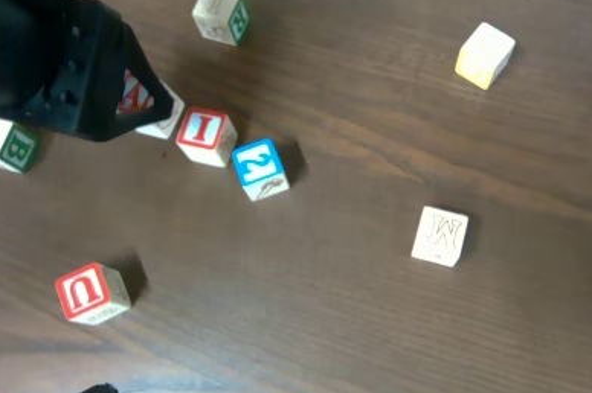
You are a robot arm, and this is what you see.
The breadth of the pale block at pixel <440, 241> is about three centimetres.
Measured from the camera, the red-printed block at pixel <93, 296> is thirty-two centimetres away.
